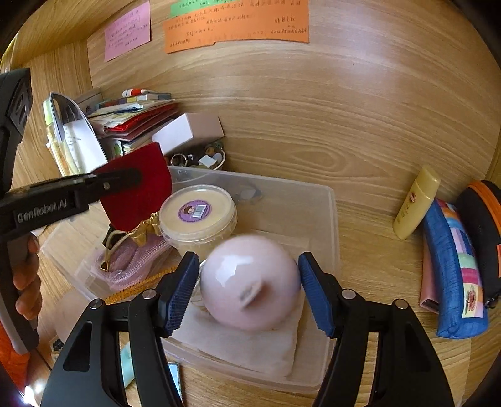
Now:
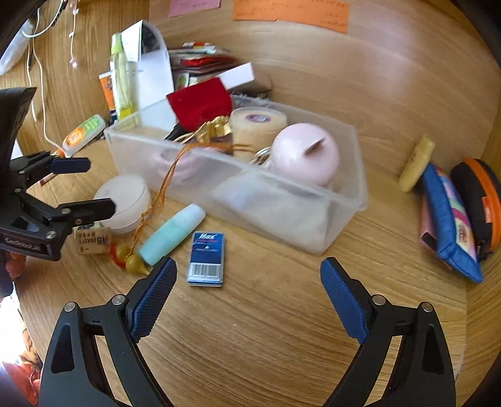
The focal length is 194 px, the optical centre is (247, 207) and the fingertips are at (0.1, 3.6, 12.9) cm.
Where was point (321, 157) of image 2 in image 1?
[267, 303]
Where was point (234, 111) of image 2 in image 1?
[167, 201]
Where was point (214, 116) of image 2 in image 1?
[149, 210]
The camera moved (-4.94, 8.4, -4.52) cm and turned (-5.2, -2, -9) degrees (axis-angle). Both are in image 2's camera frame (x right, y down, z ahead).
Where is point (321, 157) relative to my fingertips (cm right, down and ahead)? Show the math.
Match in image 1: (267, 303)
Lens distortion: too large to triangulate
Depth ~ 14.4 cm
Right of the camera ~ 5.9 cm
Down from the camera ~ -4.1 cm
Offset = (right, down, depth) - fingertips = (5.9, -4.1, 14.4) - (0.1, 3.6, 12.9) = (5.8, -7.7, 1.5) cm
Is that point where the fingertips would close? no
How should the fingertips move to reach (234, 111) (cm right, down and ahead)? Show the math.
Match in image 1: (167, 201)
Lens distortion: too large to triangulate
Depth ~ 21.4 cm
Right of the camera ~ -1.6 cm
Down from the camera ~ -11.6 cm
Offset = (right, down, depth) - fingertips = (-1.6, -11.6, 21.4) - (0.1, 3.6, 12.9) = (-1.7, -15.2, 8.5) cm
Is that point where the fingertips would close? no
